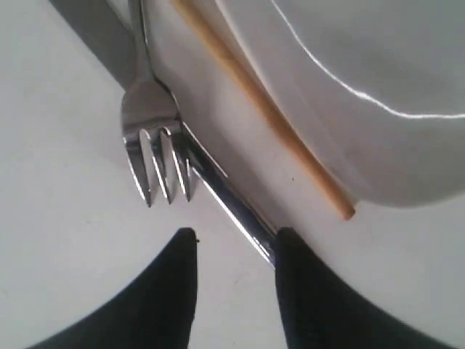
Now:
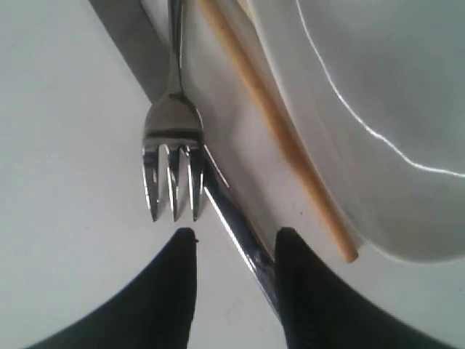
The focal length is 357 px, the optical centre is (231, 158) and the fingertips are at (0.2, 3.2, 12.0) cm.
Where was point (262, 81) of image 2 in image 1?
[233, 53]
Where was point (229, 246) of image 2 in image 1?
[227, 223]
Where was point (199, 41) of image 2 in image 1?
[163, 19]
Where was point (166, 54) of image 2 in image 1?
[131, 39]
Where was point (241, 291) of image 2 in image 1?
[246, 265]
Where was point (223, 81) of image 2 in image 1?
[193, 58]
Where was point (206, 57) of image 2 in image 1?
[173, 35]
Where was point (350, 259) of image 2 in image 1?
[347, 216]
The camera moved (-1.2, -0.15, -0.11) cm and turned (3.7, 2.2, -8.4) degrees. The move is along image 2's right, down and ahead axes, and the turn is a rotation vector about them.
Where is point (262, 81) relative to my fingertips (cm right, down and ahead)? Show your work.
In image 1: (233, 53)
Lens distortion: small
Corrected for the turn = (233, 53) rotated by (-3.7, -2.2, 8.4) degrees = (233, 78)
Disparity in x = 233 - 262 = -29 px
Pixels from centre = 233 - 231 = 2 px
Depth = (focal length * move right - pixels from centre * move ahead) / disparity = (357 * (-1.2) - 2 * (-0.11)) / (-29) = (-428.4 - (-0.22)) / (-29) = -428.18 / (-29) = 14.8 cm
Right of the camera = (x - centre x) * depth / focal length = (262 - 231) * 14.8 / 357 = 1.3 cm
Down from the camera = (y - centre y) * depth / focal length = (81 - 158) * 14.8 / 357 = -3.2 cm
Offset = (right, down, depth) - fingertips = (1.3, -3.2, 14.8) - (0.2, 3.2, 12.0) = (1.1, -6.4, 2.8) cm
Between the fingers? no
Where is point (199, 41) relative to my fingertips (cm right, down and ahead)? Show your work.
In image 1: (163, 19)
Lens distortion: small
Corrected for the turn = (163, 19) rotated by (-3.7, -2.2, 8.4) degrees = (170, 35)
Disparity in x = 170 - 199 = -29 px
Pixels from centre = 170 - 231 = -61 px
Depth = (focal length * move right - pixels from centre * move ahead) / disparity = (357 * (-1.2) - (-61) * (-0.11)) / (-29) = (-428.4 - 6.71) / (-29) = -435.11 / (-29) = 15.0 cm
Right of the camera = (x - centre x) * depth / focal length = (199 - 231) * 15.0 / 357 = -1.3 cm
Down from the camera = (y - centre y) * depth / focal length = (41 - 158) * 15.0 / 357 = -4.9 cm
Offset = (right, down, depth) - fingertips = (-1.3, -4.9, 15.0) - (0.2, 3.2, 12.0) = (-1.5, -8.1, 3.0) cm
Between the fingers? no
